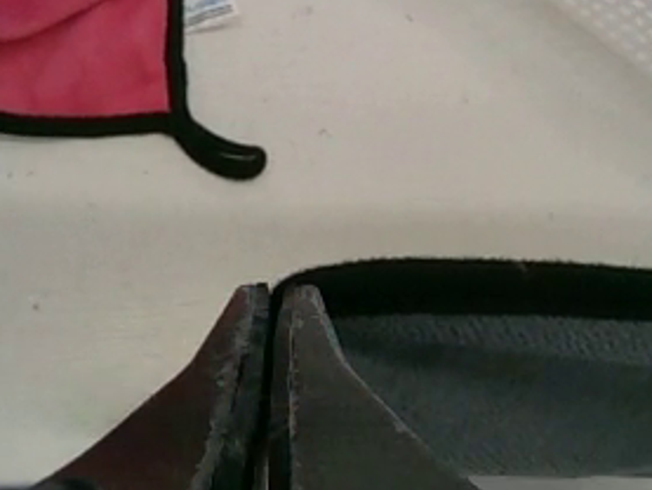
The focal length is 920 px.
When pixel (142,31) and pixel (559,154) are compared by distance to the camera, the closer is pixel (142,31).
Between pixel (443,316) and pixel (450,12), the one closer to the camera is pixel (443,316).
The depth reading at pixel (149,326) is 40 cm.
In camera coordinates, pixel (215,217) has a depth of 42 cm.
